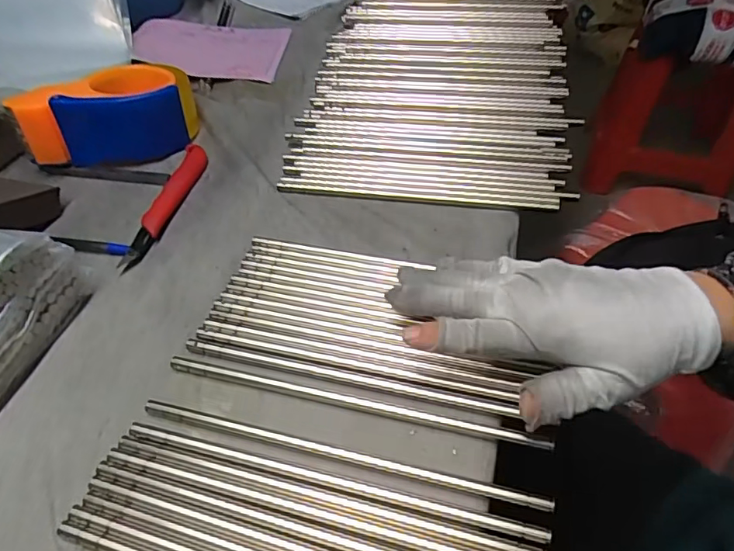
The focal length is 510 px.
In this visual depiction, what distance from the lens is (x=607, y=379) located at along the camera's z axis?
0.839 feet

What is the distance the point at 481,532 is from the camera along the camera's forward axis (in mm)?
247

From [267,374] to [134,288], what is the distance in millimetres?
131

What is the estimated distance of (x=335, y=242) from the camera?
0.386m

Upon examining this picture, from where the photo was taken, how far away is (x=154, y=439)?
0.288 m

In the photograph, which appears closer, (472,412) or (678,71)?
(472,412)

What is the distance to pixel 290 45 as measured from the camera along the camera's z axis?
610mm

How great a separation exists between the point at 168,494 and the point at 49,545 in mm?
60

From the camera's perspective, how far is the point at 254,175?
1.462 ft

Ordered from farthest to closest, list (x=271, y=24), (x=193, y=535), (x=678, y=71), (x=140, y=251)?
(x=678, y=71), (x=271, y=24), (x=140, y=251), (x=193, y=535)

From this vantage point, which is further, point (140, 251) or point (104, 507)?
point (140, 251)

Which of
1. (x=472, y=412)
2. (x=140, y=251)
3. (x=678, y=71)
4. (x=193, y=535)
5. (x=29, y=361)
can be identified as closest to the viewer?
(x=193, y=535)

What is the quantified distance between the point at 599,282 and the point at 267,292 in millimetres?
212

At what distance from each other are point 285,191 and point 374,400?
0.210 metres

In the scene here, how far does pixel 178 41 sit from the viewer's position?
1.955ft

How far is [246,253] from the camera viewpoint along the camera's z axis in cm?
38.6

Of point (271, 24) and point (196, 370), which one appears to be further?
point (271, 24)

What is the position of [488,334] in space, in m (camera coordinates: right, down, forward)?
(0.065, 0.032, 0.275)

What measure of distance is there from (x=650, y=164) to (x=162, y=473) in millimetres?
1489

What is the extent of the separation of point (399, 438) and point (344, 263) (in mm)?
135

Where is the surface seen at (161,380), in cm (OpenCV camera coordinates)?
(-12.7, 6.5, 31.6)

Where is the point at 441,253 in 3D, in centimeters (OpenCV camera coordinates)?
(5.5, -1.6, 37.9)

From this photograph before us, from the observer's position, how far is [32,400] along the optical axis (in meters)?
0.316
